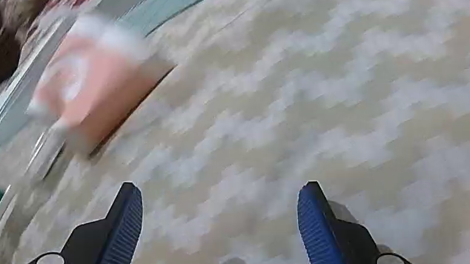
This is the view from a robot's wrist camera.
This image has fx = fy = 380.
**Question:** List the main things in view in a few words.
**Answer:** Gripper fingers, patterned cloth, blurry pink-and-white object

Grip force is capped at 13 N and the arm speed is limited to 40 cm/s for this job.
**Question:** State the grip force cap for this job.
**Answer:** The grip force is capped at 13 N.

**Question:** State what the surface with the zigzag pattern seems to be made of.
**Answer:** It seems to be made of fabric.

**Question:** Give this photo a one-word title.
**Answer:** Gripper

**Question:** Width of the carton near (99, 91) please.
**Answer:** 80 mm

